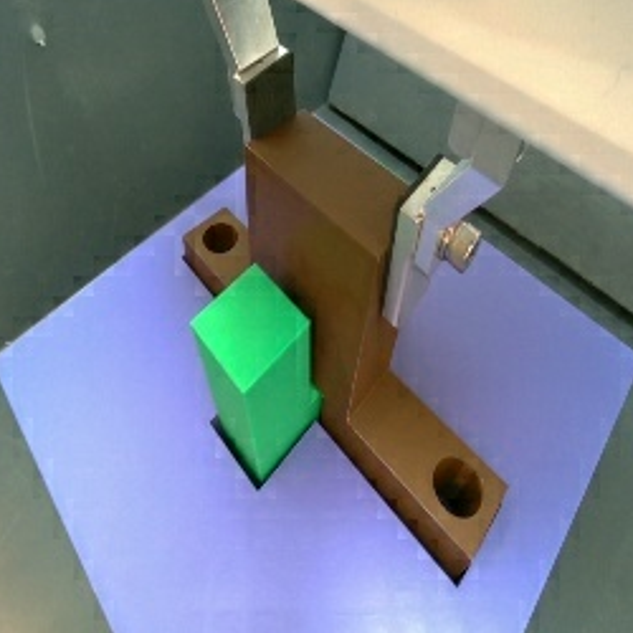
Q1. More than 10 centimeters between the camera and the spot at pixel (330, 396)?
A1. yes

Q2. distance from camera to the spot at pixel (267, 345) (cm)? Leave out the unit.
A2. 13.2

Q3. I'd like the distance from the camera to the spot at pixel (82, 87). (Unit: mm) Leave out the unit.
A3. 247

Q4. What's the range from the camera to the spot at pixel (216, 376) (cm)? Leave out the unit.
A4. 14.0

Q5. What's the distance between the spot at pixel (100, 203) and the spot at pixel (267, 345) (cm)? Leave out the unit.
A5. 20.9

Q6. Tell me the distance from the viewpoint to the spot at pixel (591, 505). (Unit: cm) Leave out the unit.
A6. 21.7

